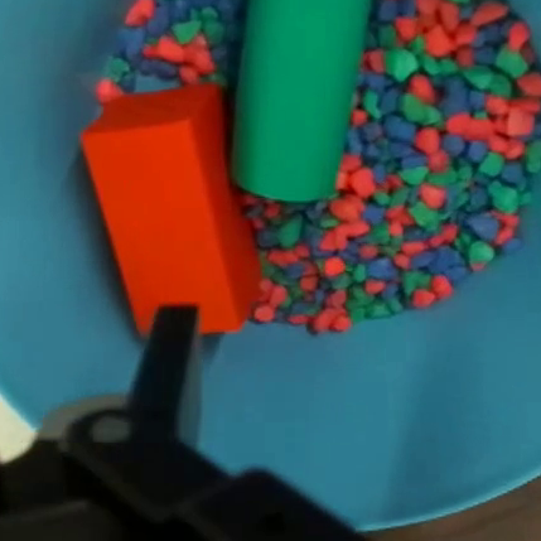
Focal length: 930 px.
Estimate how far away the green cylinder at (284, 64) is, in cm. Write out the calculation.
Actual span: about 2.9 cm
Endpoints: (241, 55), (357, 80)
Span in pixels = sqrt((357 - 241)^2 + (80 - 55)^2) = 119 px
Depth = focal length * actual span / span in pixels = 930 * 2.9 / 119 = 22.7 cm
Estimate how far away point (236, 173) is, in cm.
23.6
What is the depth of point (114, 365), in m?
0.248
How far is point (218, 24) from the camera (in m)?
0.239
